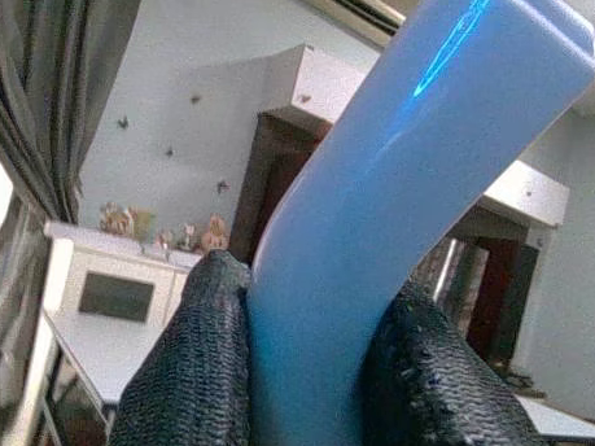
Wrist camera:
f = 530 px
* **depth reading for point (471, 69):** 7.1 centimeters.
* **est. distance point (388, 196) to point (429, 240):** 0.9 centimeters.
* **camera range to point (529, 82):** 7.2 centimeters.
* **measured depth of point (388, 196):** 7.2 centimeters.
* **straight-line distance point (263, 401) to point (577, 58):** 6.3 centimeters.
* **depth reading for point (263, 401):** 7.7 centimeters.
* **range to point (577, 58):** 7.3 centimeters.
